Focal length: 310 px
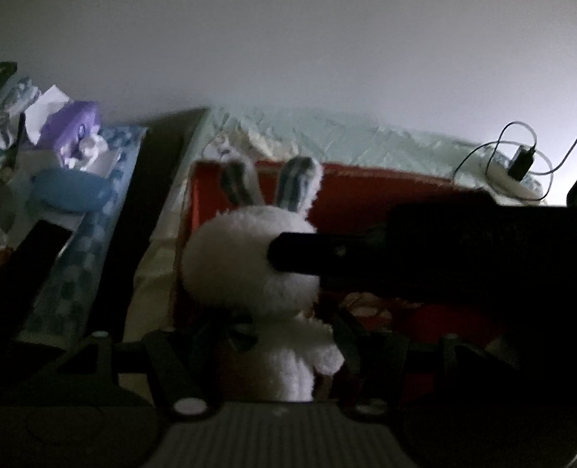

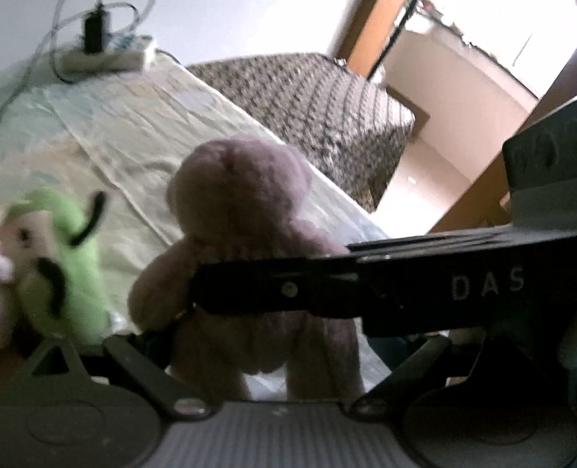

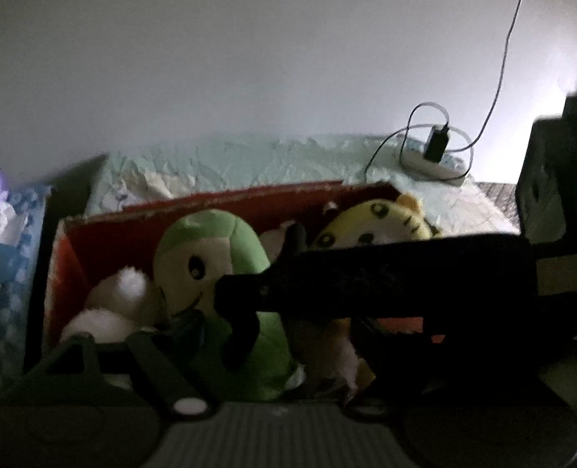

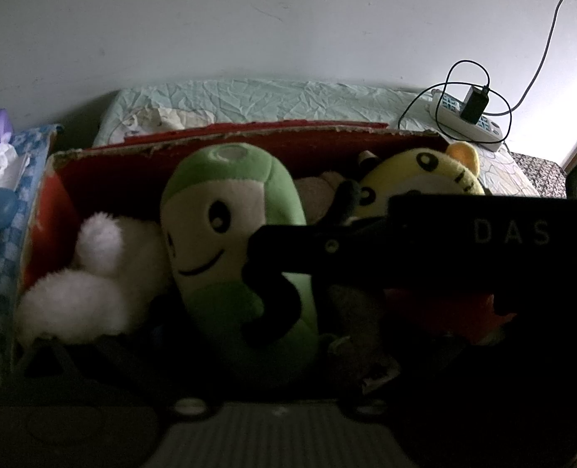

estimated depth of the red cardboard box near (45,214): 12.5 centimeters
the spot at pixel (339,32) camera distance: 46.2 centimeters
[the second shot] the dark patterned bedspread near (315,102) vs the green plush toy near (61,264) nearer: the green plush toy
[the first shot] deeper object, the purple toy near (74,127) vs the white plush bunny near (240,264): the purple toy
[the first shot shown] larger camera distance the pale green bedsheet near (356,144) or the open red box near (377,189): the pale green bedsheet
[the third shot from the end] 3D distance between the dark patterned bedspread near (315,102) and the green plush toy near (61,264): 73.9 centimeters
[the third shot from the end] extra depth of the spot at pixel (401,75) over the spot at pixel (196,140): 174.9 centimeters
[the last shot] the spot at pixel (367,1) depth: 41.4 centimeters
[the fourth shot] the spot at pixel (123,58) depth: 39.9 centimeters
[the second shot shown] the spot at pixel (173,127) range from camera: 33.9 centimeters
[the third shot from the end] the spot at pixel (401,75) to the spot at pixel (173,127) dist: 231.8 centimeters
